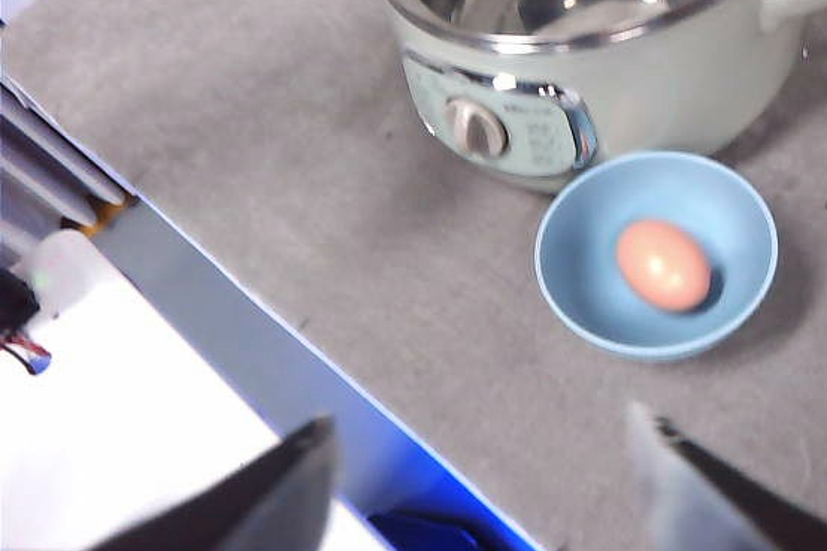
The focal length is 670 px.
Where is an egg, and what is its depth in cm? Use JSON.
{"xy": [665, 266], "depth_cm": 35.5}
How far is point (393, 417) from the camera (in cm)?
39.4
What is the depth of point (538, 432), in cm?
37.0
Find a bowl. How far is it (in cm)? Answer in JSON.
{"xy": [691, 191], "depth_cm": 37.3}
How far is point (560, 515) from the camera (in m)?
0.347
